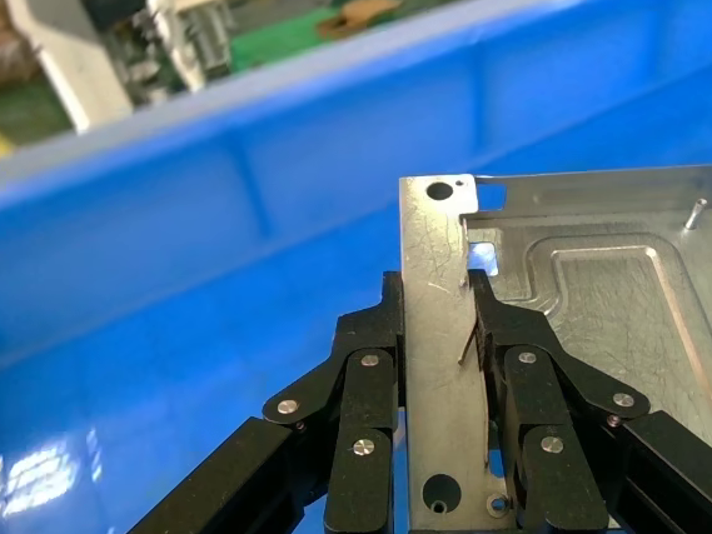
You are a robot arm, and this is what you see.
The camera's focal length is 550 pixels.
For this image, determine the depth of the surface at 466,327. Round it. 15 cm.
Is distance camera to the surface at 81,533 smaller than 29 cm? Answer yes or no. Yes.
Give me the depth of the surface at 150,328. Round it. 26 cm.
Estimate the camera's range to the surface at 232,335. Round it. 25 cm.
Now determine: the surface at 308,400 or the surface at 143,324, which is farther from the camera? The surface at 143,324.
